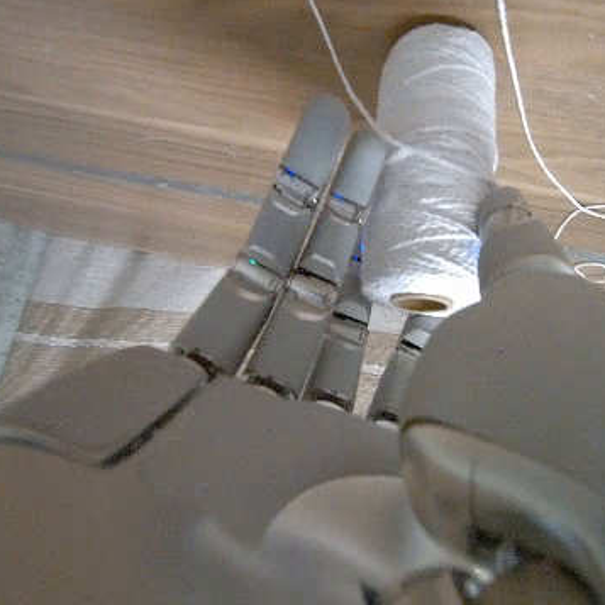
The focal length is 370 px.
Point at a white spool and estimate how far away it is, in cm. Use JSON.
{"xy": [438, 78], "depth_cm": 11.6}
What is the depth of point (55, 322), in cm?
57.5
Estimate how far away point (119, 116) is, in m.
0.246
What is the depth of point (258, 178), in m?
0.283
